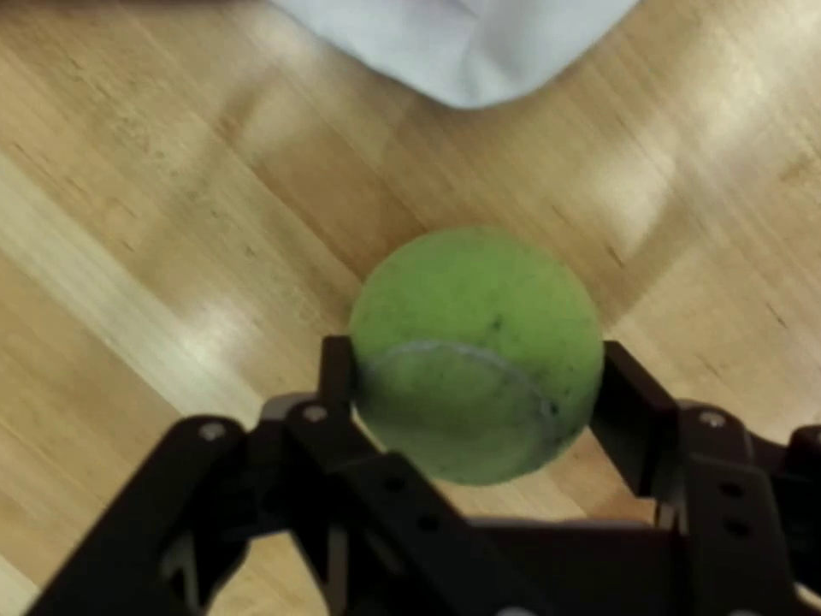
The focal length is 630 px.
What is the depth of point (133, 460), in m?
0.227
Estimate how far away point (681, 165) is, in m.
0.172
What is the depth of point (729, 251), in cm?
17.9
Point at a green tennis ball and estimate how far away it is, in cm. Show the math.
Pixel: (473, 319)
Edges: (360, 368), (602, 342)
Apparent span = sqrt((602 - 360)^2 + (368 - 342)^2) = 243 px
Physical span ≈ 5.4 cm
Distance from the camera = focal length * physical span / apparent span = 630 * 5.4 / 243 = 14.0 cm
